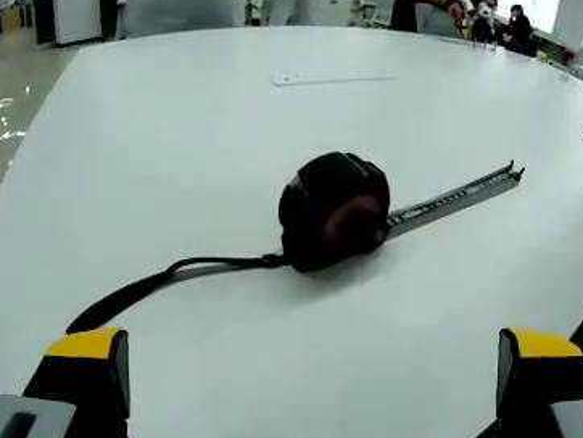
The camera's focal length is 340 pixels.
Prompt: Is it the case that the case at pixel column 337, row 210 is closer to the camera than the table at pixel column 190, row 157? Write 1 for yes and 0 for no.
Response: 1

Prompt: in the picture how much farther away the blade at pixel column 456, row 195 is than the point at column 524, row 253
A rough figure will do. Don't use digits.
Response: fifty-seven millimetres

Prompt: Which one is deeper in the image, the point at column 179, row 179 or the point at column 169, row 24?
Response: the point at column 169, row 24

